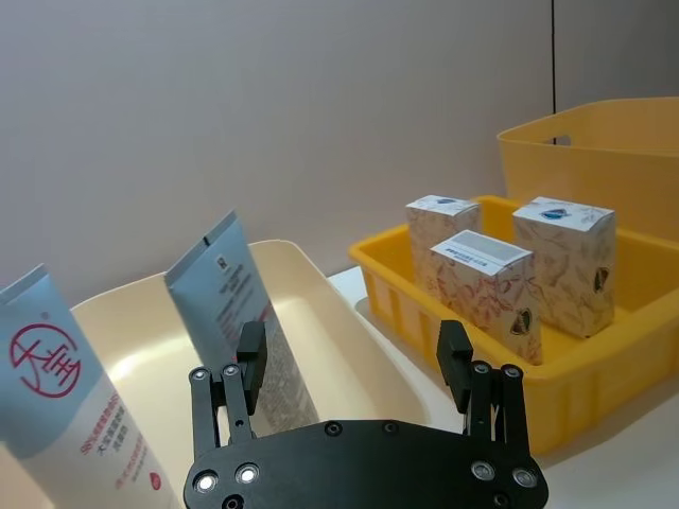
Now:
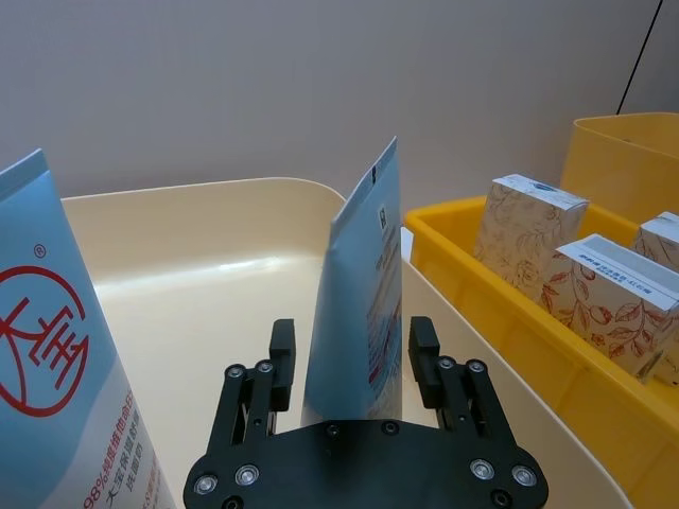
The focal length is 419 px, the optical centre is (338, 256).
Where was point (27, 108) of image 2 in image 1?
[68, 239]
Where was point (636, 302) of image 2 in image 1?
[478, 275]
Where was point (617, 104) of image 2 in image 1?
[551, 106]
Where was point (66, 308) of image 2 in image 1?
[64, 344]
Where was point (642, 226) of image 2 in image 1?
[514, 213]
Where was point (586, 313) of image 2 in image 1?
[462, 292]
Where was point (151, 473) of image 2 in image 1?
[136, 446]
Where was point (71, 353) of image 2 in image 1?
[69, 369]
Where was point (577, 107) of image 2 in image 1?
[510, 120]
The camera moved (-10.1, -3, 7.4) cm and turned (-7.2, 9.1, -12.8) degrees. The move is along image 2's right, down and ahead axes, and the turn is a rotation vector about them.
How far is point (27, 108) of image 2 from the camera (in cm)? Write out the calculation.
In image 1: (68, 239)
Lens distortion: small
Without the rotation = (68, 239) rotated by (7.2, -9.1, 12.8) degrees = (-27, 103)
Shift in x = -27 - 27 = -54 px
Pixels from centre = -27 - 338 = -365 px
Depth = (focal length × move right - pixels from centre × move ahead) / shift = (419 × (-10.1) - (-365) × 7.4) / (-54) = (-4231.9 - (-2701)) / (-54) = -1530.9 / (-54) = 28.4 cm
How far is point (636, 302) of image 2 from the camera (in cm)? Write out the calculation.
In image 1: (478, 275)
Lens distortion: small
Without the rotation = (478, 275) rotated by (7.2, -9.1, 12.8) degrees = (406, 245)
Shift in x = 406 - 636 = -230 px
Pixels from centre = 406 - 338 = 68 px
Depth = (focal length × move right - pixels from centre × move ahead) / shift = (419 × (-10.1) - 68 × 7.4) / (-230) = (-4231.9 - 503.2) / (-230) = -4735.1 / (-230) = 20.6 cm
